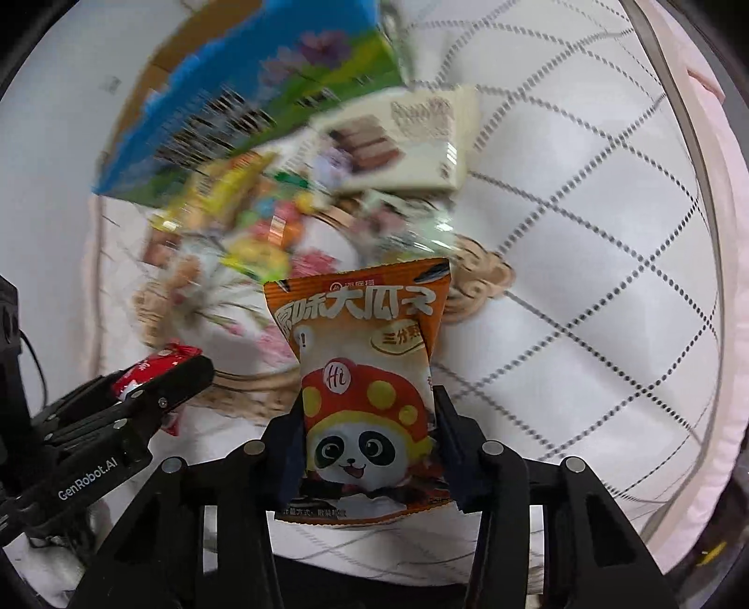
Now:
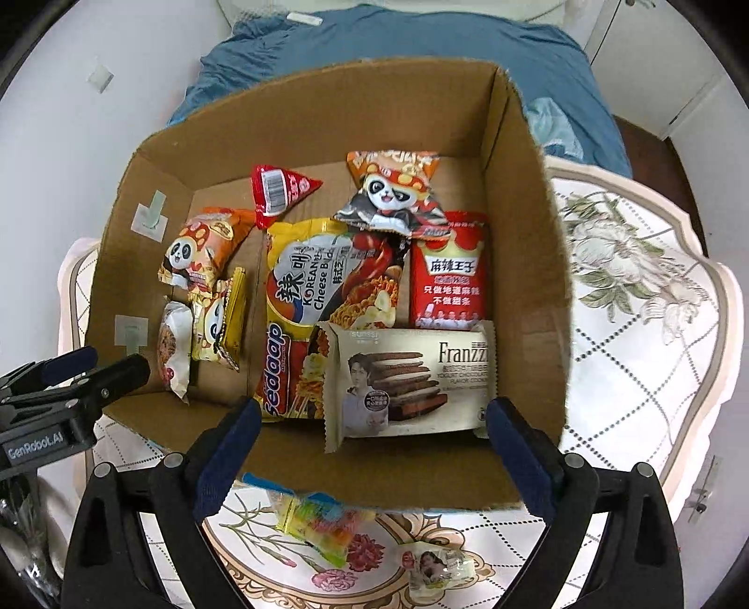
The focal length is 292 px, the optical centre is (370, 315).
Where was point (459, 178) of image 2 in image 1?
out of view
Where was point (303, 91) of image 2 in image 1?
out of view
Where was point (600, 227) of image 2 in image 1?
out of view
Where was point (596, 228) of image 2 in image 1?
out of view
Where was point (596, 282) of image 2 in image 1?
out of view
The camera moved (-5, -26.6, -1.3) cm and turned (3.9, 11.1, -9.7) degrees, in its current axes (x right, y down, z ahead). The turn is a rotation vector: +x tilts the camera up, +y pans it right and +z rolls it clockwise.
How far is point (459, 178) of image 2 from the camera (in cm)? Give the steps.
Match in image 1: out of view, so can't triangulate
Depth by eye: about 22.4 cm
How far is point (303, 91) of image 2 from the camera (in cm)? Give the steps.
Match in image 1: out of view, so can't triangulate
Depth by eye: about 16.1 cm
